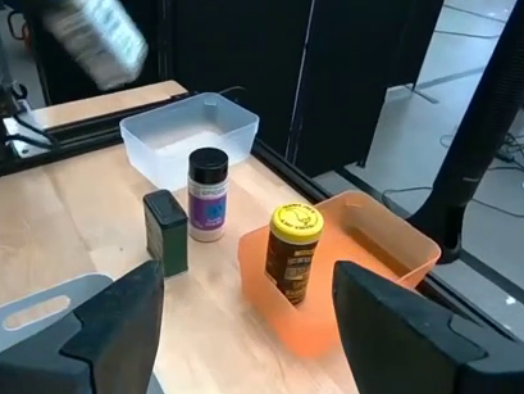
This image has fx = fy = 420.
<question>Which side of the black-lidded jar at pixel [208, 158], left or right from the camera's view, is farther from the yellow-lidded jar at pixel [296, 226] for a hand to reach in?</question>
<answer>left</answer>
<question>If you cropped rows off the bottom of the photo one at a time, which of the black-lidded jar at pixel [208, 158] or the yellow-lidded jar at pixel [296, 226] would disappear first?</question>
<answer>the yellow-lidded jar</answer>
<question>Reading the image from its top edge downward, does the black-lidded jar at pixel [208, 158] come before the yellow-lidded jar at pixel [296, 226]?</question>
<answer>yes</answer>
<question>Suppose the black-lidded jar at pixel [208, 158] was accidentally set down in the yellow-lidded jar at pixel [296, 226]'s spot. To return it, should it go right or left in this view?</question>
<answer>left</answer>
